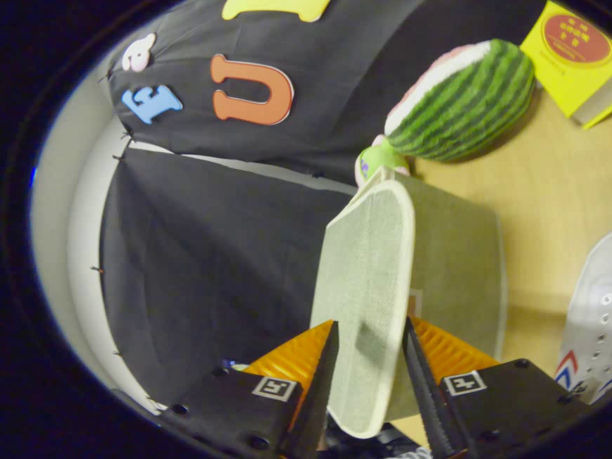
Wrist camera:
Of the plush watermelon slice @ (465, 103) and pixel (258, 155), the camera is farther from pixel (258, 155).
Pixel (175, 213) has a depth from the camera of 82.7 centimetres.
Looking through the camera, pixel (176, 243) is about 80.4 centimetres away.
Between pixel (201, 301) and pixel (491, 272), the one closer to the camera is pixel (491, 272).
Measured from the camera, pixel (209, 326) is 75.1 centimetres away.
